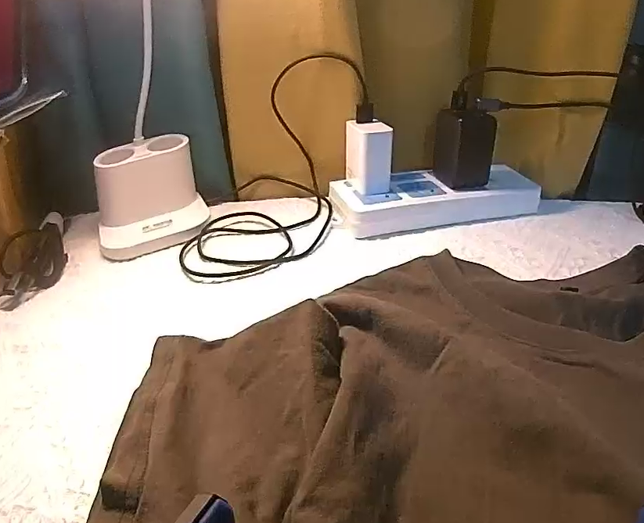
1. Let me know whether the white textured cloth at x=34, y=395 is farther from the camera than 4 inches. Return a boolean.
True
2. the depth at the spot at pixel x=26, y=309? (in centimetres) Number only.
33.5
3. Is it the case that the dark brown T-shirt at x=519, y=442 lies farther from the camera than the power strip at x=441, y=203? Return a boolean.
False
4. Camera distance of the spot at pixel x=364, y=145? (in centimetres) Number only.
38.3
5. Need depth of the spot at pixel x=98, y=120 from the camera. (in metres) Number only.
0.416
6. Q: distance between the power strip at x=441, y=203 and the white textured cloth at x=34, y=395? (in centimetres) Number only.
34.0
